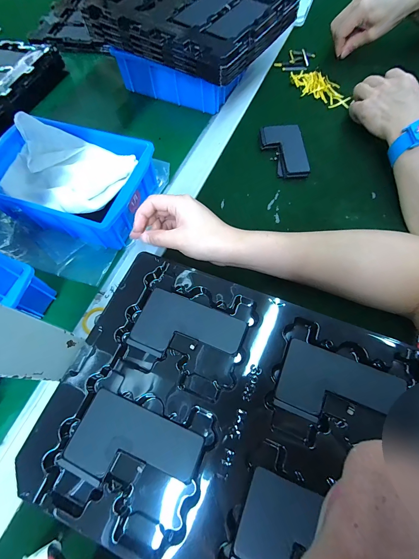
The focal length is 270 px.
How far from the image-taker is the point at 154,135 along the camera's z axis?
501 mm

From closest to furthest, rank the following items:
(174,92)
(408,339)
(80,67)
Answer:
(408,339)
(174,92)
(80,67)

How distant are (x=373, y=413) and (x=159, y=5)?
59.5cm

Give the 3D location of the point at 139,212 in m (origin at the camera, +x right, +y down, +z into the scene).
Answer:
(-0.076, -0.074, 0.290)

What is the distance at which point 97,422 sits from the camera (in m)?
0.21

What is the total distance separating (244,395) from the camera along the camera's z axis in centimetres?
21.4

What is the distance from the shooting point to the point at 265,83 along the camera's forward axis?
1.512 feet

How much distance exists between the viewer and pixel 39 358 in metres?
0.20

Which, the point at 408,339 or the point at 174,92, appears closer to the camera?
the point at 408,339

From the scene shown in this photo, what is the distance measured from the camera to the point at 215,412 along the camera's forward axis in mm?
213

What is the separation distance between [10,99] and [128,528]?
613mm

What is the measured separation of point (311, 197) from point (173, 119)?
0.958 ft

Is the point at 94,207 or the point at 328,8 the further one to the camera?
the point at 328,8

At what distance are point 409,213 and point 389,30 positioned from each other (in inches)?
13.68

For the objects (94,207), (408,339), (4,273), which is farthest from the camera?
(94,207)

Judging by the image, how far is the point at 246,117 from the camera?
429 millimetres

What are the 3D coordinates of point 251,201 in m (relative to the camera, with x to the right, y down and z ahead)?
(0.058, -0.109, 0.369)

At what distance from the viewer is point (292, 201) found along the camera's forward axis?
1.190 ft

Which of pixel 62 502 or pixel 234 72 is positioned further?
pixel 234 72

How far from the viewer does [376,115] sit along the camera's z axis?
35.4cm

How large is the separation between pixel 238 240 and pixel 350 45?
45.2 centimetres

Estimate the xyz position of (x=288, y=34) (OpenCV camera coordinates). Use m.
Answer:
(0.156, -0.482, 0.521)

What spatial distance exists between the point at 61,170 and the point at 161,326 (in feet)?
0.84
